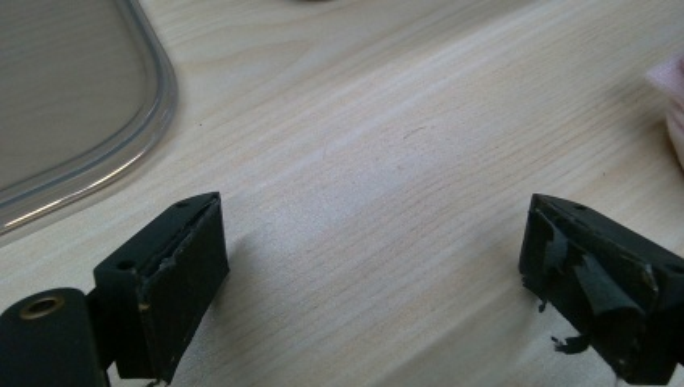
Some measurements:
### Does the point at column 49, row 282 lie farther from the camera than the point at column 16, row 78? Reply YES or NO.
NO

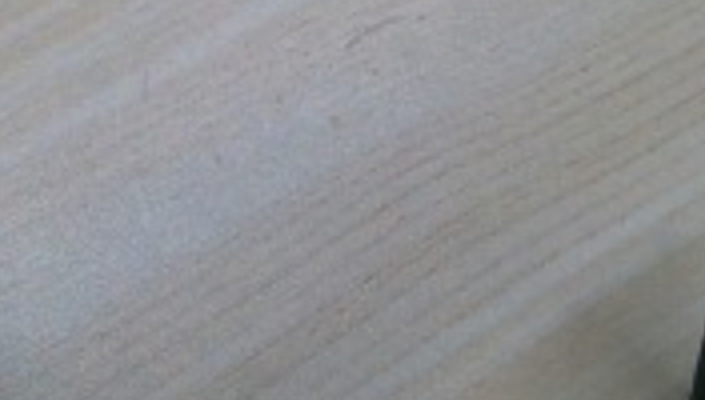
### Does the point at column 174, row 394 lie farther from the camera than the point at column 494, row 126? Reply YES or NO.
NO

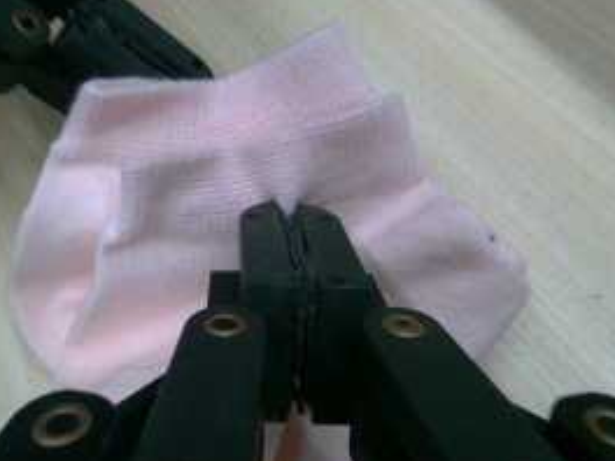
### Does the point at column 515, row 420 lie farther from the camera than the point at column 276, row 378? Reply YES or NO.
NO

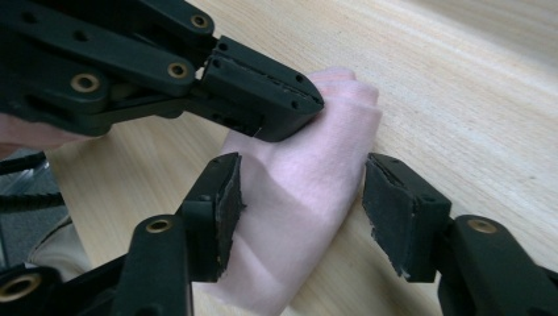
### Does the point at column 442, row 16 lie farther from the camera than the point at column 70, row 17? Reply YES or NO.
YES

